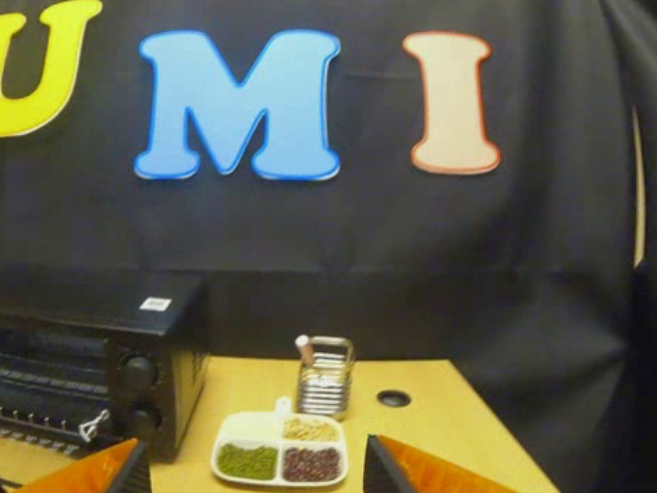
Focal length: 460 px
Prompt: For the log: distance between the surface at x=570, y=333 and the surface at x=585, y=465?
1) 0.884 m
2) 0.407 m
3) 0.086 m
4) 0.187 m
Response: 2

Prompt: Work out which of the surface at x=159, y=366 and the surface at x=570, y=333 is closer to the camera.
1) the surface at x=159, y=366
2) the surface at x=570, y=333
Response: 1

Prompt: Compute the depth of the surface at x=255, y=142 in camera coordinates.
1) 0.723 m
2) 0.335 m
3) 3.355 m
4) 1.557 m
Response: 1

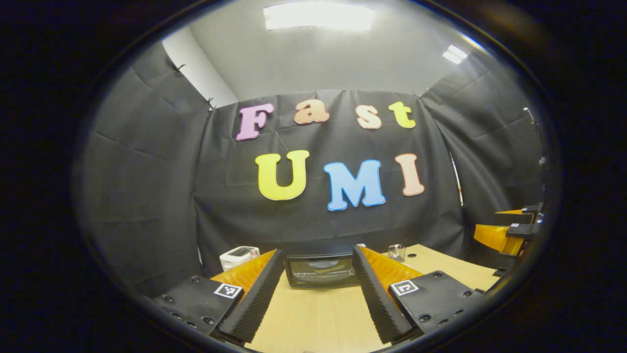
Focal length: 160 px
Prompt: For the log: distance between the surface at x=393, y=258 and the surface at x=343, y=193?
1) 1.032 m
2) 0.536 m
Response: 2

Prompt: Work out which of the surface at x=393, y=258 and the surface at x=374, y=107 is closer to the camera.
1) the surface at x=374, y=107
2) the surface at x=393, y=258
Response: 2

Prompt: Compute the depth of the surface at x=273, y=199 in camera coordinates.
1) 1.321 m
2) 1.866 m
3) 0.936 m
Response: 3

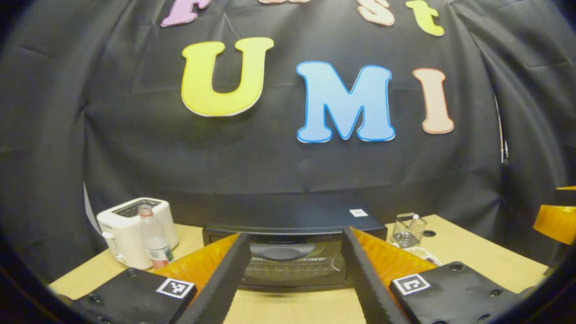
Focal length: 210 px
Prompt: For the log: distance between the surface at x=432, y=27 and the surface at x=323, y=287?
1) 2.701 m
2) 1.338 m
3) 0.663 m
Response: 2

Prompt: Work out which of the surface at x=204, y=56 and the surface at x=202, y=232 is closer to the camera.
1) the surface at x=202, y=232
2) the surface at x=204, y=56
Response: 1

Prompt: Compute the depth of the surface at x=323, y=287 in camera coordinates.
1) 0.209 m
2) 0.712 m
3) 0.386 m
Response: 3

